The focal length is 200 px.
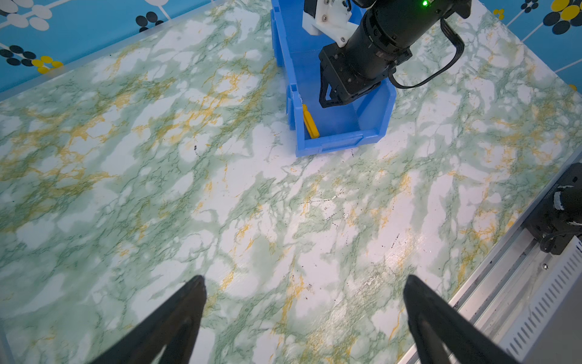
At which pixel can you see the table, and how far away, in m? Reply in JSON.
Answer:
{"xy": [220, 205], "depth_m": 0.342}

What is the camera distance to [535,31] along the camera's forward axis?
519 mm

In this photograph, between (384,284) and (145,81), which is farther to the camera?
(145,81)

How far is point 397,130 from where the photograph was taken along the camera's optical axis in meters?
0.412

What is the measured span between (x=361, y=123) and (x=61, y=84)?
552 mm

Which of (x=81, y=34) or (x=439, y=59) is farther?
(x=439, y=59)

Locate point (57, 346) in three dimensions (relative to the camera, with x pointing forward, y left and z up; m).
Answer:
(0.276, 0.329, -0.222)

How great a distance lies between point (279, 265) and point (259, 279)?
0.037 metres

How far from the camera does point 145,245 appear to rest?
316 millimetres

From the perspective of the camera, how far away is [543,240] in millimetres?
360

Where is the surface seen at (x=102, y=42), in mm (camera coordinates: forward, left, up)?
(406, 400, 237)

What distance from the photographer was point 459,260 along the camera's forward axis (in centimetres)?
35.7

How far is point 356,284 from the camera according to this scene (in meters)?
0.331

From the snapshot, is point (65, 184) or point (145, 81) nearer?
point (65, 184)

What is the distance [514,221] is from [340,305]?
364mm

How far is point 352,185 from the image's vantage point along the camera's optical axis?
0.373 metres

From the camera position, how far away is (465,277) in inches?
13.82

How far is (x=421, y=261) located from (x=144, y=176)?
1.607 feet

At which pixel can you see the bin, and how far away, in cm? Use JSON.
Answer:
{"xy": [334, 143], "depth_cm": 33.3}
